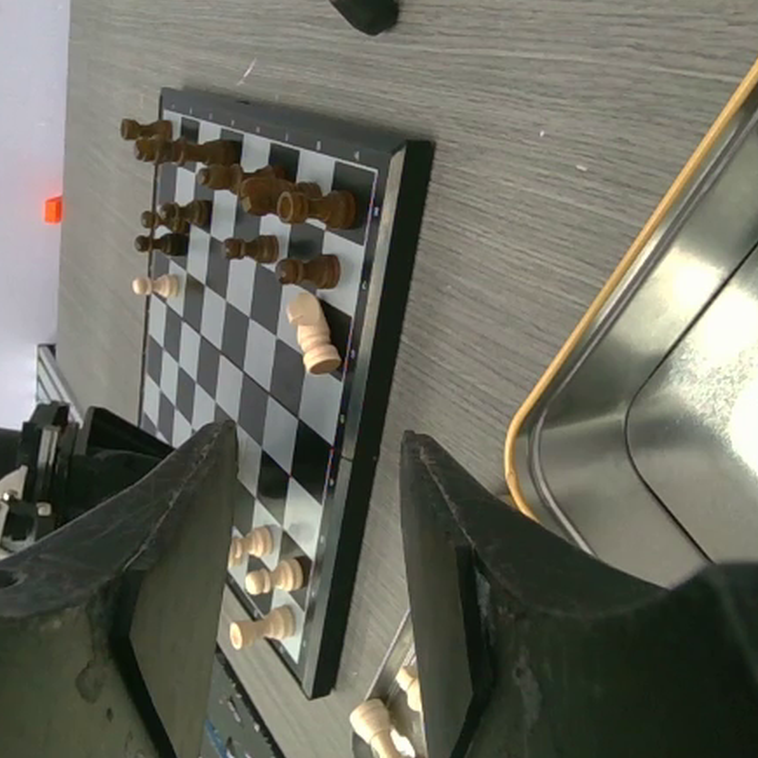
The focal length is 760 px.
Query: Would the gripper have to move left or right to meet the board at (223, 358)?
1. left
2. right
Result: 1
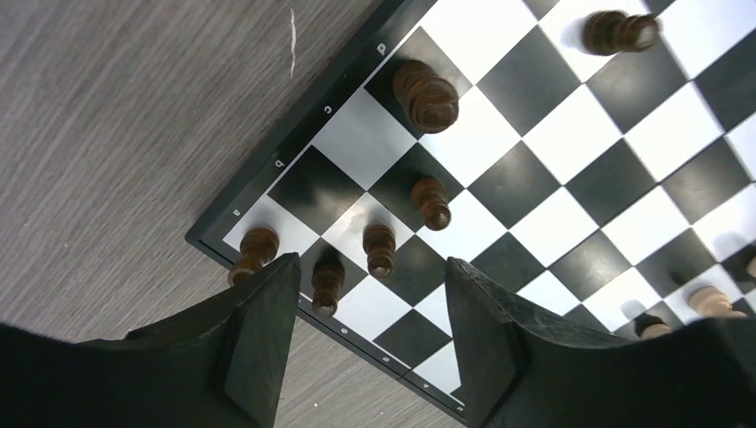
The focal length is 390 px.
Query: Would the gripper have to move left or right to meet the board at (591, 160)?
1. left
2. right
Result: 2
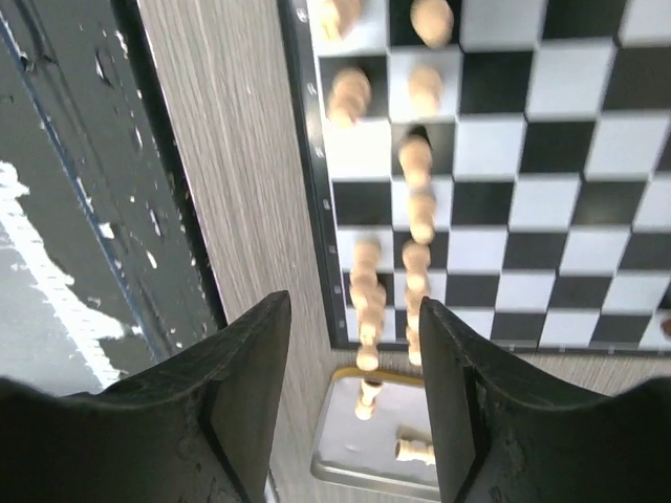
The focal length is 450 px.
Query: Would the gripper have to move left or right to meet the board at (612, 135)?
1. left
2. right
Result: 2
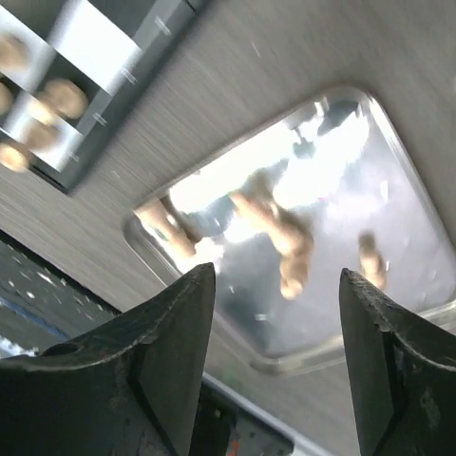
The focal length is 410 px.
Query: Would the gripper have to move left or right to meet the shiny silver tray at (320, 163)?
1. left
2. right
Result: 2
